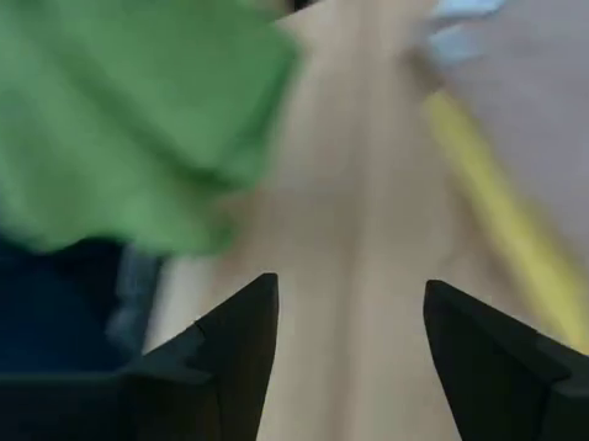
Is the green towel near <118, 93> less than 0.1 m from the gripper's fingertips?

no

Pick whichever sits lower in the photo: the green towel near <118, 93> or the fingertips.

the fingertips

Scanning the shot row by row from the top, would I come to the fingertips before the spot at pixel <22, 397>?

yes

